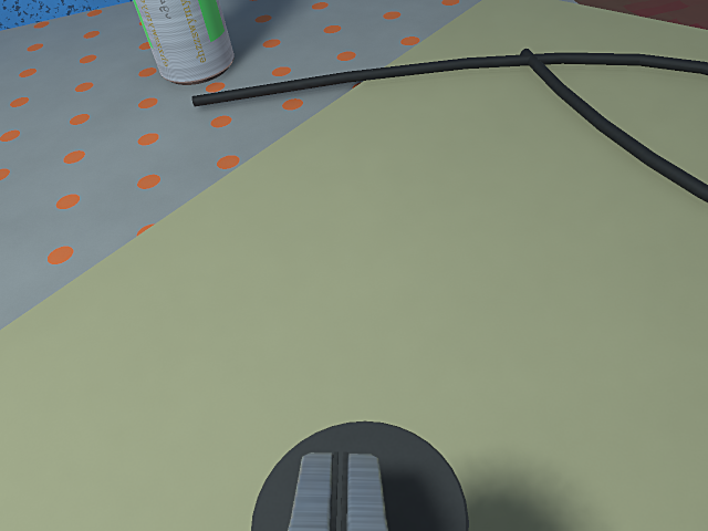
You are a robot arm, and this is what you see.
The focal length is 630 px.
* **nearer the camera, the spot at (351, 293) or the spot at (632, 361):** spot at (632, 361)
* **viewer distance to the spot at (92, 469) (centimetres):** 23.0
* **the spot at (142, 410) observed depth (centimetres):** 24.6
